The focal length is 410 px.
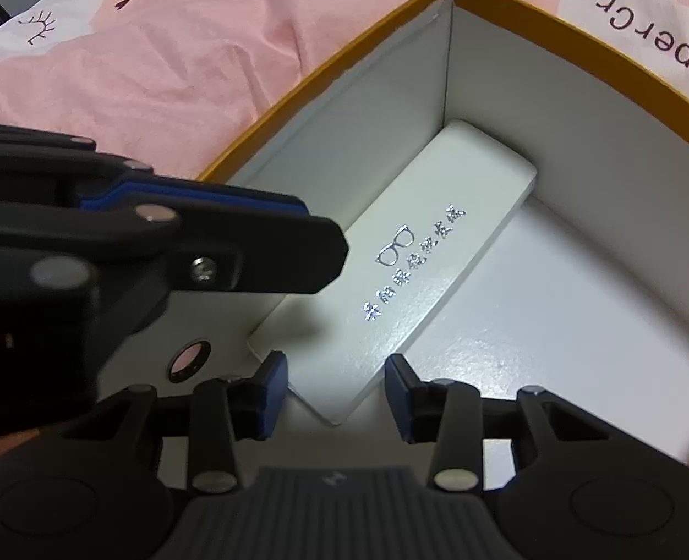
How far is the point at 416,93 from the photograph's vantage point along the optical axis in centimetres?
16.6

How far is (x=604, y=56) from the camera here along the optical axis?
4.32 inches

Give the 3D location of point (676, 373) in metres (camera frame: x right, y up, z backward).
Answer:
(0.182, -0.053, -0.167)

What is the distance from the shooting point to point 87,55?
186mm

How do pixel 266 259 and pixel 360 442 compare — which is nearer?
pixel 266 259

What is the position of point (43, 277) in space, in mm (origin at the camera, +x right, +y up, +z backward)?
(-35, 0, -39)

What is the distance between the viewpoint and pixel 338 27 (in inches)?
7.61

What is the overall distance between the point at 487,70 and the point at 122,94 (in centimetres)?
18.0

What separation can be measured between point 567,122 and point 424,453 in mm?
161

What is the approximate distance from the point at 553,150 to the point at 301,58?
0.447ft

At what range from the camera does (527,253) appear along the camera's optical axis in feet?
0.657

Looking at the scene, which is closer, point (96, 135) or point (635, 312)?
point (96, 135)

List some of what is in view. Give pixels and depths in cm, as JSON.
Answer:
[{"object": "orange box", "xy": [590, 54], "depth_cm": 11.4}]

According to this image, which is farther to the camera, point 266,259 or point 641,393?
point 641,393

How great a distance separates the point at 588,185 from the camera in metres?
0.167

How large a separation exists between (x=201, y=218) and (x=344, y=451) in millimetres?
143

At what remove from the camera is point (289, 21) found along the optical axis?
7.61 inches

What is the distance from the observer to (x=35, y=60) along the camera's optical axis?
18.9 cm
